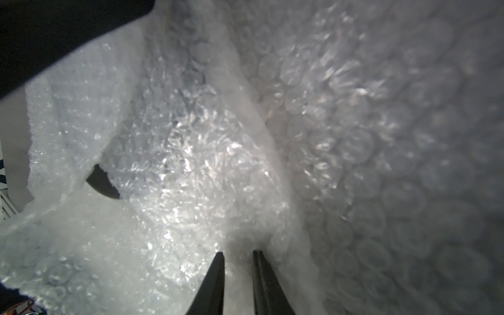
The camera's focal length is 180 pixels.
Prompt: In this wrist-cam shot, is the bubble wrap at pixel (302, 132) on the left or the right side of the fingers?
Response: right

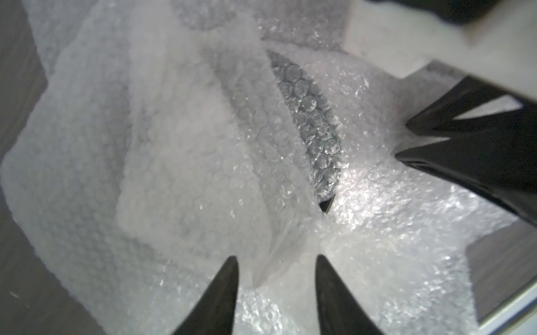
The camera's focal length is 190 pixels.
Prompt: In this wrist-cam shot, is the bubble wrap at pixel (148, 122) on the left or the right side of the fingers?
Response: left

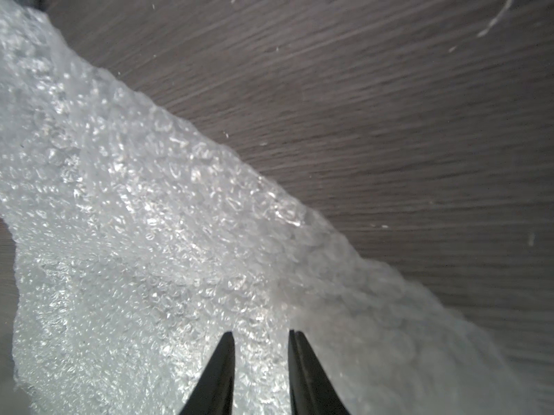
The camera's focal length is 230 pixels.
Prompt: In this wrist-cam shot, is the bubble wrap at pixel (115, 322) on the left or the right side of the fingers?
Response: left

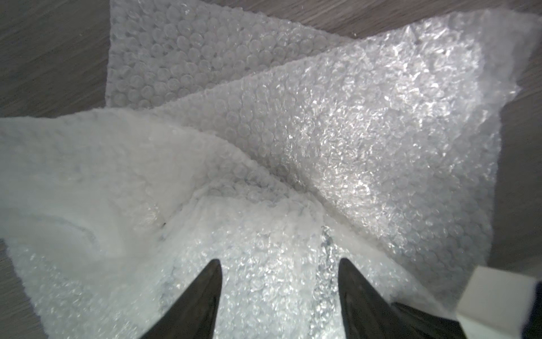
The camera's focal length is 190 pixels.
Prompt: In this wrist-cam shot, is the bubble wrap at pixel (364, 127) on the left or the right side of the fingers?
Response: right

